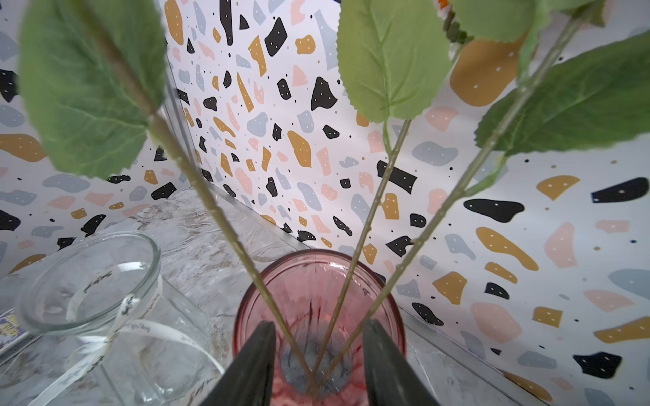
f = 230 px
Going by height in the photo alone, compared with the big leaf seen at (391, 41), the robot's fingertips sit lower.
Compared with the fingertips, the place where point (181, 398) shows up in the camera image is lower.
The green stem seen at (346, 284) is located 0.067 meters from the end effector's fingertips.
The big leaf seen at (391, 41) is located 0.150 meters from the end effector's fingertips.
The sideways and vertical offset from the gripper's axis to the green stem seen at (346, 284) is 0.017 meters to the right and 0.032 meters down.
